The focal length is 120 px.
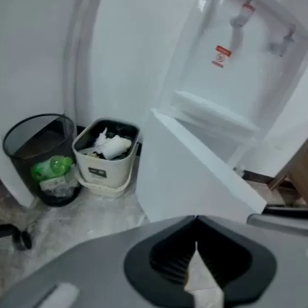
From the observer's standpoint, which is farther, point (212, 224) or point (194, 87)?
point (194, 87)

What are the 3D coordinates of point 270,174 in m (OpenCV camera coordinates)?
(0.866, 0.162, 0.666)

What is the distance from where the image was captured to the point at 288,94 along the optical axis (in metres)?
0.163

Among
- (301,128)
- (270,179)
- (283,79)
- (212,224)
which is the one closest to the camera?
(212,224)

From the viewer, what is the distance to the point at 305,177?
1.409 feet

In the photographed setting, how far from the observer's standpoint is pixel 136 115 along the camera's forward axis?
551 mm

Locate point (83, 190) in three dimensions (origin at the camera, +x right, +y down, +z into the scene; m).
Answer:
(-0.287, 0.142, 0.488)

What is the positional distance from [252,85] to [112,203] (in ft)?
1.908

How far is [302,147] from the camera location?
1.549 ft

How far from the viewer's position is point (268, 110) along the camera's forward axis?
212 millimetres

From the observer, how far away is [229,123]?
0.739 ft

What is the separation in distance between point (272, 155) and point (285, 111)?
31.1 centimetres

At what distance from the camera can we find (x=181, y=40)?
7.15 inches

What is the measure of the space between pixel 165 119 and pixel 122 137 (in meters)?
0.326

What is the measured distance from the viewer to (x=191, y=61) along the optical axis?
0.210m

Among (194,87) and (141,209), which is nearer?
(194,87)

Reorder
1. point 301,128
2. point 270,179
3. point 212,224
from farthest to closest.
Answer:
point 270,179, point 301,128, point 212,224

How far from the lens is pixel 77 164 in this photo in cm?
40.7

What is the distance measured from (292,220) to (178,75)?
11.22 inches

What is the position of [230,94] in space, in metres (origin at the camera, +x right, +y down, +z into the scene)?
(0.166, -0.141, 0.230)

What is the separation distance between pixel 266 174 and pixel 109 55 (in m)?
1.155

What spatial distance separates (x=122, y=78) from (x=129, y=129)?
0.694 ft

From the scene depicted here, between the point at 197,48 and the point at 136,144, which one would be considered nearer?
the point at 197,48
